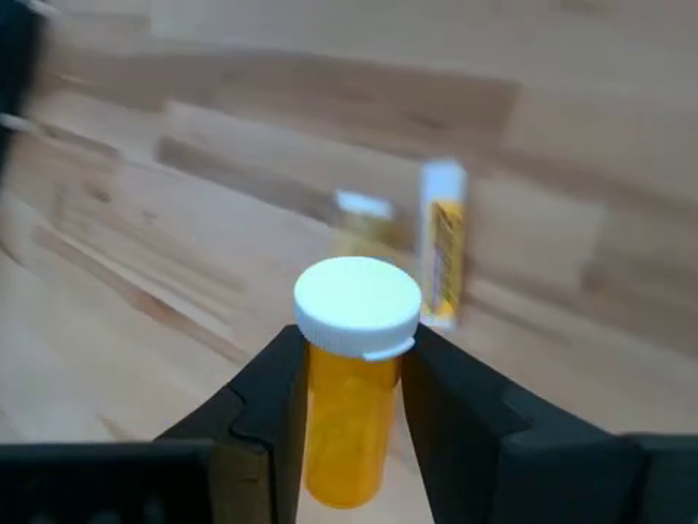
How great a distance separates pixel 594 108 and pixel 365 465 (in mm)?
172

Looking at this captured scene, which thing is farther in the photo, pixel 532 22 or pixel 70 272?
pixel 70 272

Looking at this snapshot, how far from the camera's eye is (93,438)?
339mm

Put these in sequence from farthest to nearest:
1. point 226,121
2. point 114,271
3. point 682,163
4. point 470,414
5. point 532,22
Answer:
1. point 114,271
2. point 226,121
3. point 532,22
4. point 682,163
5. point 470,414

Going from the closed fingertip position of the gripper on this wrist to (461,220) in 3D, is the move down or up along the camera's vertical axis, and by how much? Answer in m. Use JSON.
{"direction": "up", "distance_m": 0.037}

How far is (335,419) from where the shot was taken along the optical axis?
0.10 m

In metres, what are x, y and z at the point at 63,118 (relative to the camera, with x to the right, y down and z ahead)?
(-0.245, -0.123, 0.384)

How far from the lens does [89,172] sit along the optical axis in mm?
361

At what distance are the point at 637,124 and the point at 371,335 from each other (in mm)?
163

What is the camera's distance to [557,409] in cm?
6.9

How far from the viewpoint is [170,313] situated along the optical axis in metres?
0.31

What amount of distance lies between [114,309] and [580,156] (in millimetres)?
312

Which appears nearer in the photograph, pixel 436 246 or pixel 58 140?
pixel 436 246

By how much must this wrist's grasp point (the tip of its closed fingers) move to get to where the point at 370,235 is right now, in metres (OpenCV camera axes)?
(0.008, -0.032, 0.131)

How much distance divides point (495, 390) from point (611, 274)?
14.3 centimetres

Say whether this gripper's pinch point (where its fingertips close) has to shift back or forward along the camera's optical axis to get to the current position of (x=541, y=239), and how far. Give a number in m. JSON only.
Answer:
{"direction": "forward", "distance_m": 0.094}

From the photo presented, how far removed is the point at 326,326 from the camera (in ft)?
0.29

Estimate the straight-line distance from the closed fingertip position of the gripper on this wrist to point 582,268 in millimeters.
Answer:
127

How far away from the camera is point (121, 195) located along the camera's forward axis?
339 millimetres

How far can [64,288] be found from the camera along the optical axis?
369 millimetres

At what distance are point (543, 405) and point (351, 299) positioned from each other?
3.9cm

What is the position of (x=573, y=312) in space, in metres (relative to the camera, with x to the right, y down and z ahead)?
(0.090, 0.020, 0.197)

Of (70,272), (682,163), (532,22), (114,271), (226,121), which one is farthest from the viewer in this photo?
(70,272)

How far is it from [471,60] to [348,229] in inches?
3.87

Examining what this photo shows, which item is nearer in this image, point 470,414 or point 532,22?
point 470,414

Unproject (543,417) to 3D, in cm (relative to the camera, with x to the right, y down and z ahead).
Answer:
(2.6, 2.1, 6.6)

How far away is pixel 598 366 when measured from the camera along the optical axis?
7.55 inches
